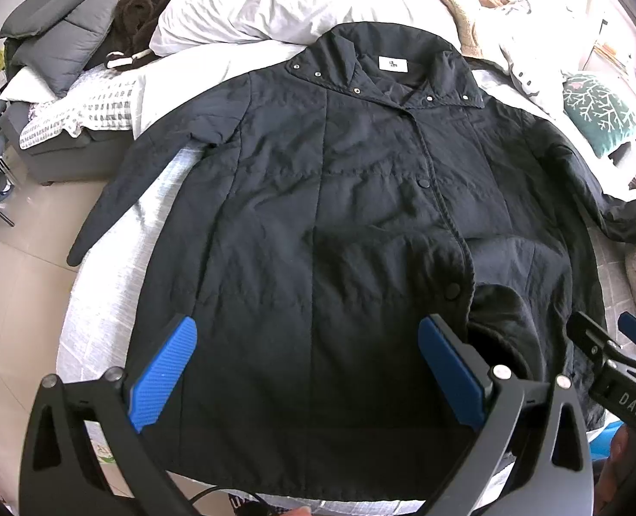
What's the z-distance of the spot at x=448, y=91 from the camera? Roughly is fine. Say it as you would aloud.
Four hundred twelve millimetres
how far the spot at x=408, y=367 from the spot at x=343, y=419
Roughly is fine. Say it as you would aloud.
Seventy-three millimetres
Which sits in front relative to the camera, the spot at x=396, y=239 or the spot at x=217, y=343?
The spot at x=217, y=343
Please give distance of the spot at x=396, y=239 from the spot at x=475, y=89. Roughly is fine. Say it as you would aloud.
Four hundred forty-nine millimetres
